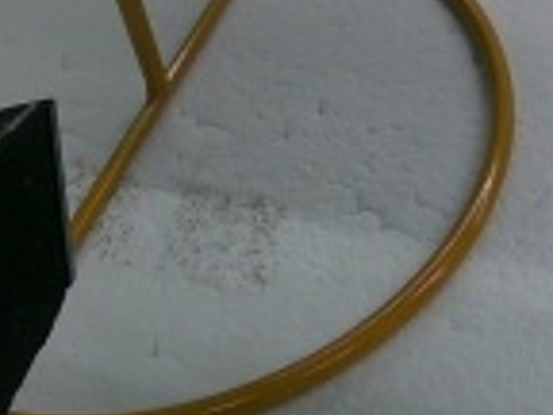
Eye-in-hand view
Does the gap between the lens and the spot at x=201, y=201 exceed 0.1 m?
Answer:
Yes
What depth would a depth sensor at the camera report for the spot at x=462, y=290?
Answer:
The spot at x=462, y=290 lies at roughly 0.151 m from the camera.
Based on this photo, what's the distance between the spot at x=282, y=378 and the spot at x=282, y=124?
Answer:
The vector from the spot at x=282, y=378 to the spot at x=282, y=124 has a length of 0.060 m.
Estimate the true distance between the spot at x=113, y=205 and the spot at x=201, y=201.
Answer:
Measured point to point, the spot at x=113, y=205 and the spot at x=201, y=201 are 0.018 m apart.
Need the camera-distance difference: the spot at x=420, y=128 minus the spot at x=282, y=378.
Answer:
The distance from the camera to the spot at x=420, y=128 exceeds that to the spot at x=282, y=378 by 0.032 m.
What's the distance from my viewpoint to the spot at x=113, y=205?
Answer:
The range from the camera to the spot at x=113, y=205 is 0.174 m.
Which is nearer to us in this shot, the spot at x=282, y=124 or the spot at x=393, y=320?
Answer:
Of the spot at x=393, y=320 and the spot at x=282, y=124, the one nearer the lens is the spot at x=393, y=320.
